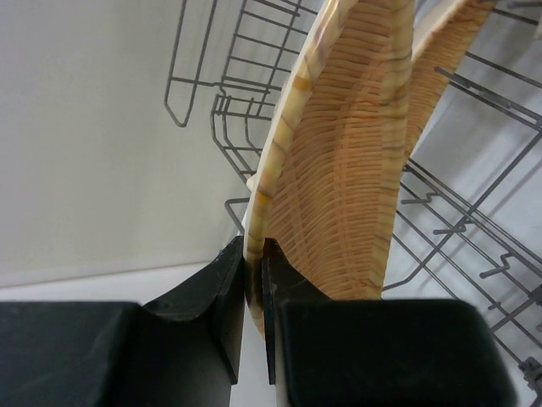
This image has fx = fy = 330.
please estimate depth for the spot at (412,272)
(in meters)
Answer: Approx. 0.399 meters
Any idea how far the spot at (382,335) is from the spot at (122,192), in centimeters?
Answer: Approx. 62.2 centimeters
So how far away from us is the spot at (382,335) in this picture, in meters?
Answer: Approx. 0.032 meters
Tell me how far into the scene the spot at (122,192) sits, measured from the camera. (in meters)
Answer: Approx. 0.587 meters
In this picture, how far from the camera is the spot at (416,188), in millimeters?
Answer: Approx. 409 millimeters
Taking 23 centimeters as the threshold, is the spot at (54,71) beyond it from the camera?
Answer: Yes
